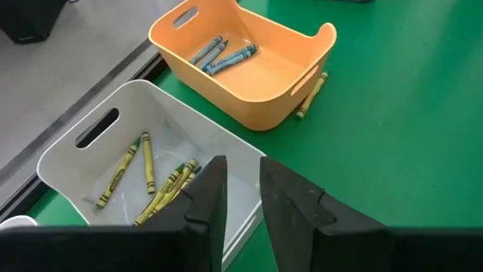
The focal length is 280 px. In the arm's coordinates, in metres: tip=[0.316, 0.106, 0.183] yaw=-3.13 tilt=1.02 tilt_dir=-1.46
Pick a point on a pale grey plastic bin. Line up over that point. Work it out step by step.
Pale grey plastic bin: at (69, 148)
Where the gripper would land: (260, 263)
Offset right in the image ≈ -0.185 m
Offset up in the image ≈ 0.098 m
Image right, in the arm's axes = (cos(yaw), sin(yaw)) = (cos(-3.13), sin(-3.13)) = (-1.000, -0.012)
Image up, in the arm's axes = (-sin(yaw), cos(yaw)) = (0.012, -1.000)
Move = offset right × image right + offset up × image up = -0.185 × (-1.000, -0.012) + 0.098 × (0.012, -1.000) = (0.186, -0.096) m
Target = tip + move = (0.316, 0.106) + (0.186, -0.096) = (0.502, 0.010) m
Length of the move = √(0.186² + (-0.096)²) = 0.209 m
Lined up before moving (within 0.02 m)? 0.209 ≥ 0.02, so no
